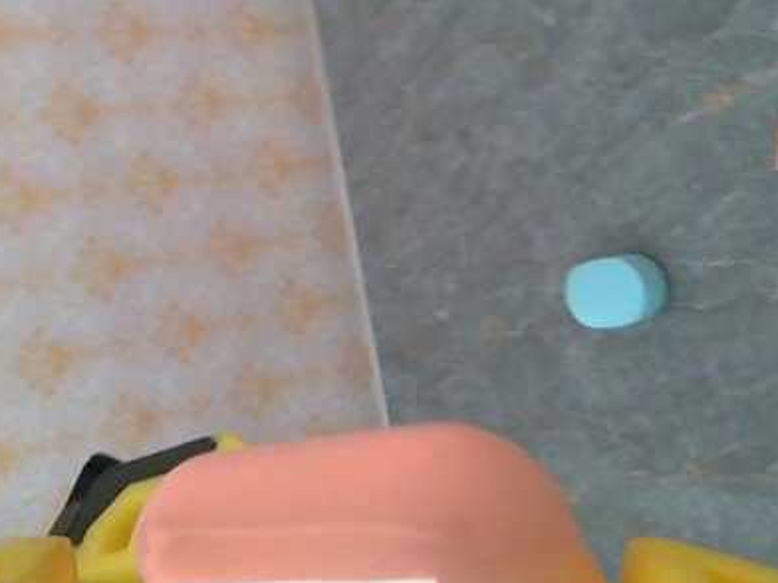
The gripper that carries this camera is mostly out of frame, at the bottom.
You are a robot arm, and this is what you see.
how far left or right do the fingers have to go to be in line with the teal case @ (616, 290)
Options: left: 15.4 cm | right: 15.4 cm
right: 15.4 cm
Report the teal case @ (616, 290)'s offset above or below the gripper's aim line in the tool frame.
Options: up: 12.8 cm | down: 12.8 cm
down: 12.8 cm
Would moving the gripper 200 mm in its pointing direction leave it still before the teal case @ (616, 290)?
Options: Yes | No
Yes
